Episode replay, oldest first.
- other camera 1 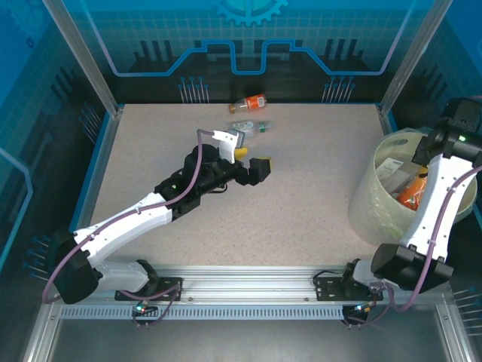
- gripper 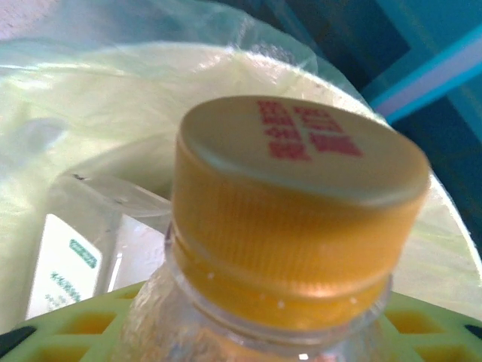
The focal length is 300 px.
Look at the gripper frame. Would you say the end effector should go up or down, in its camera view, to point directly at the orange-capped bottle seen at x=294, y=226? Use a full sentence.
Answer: Aiming the end effector at the orange-capped bottle seen at x=294, y=226 requires, in the camera image, a move up.
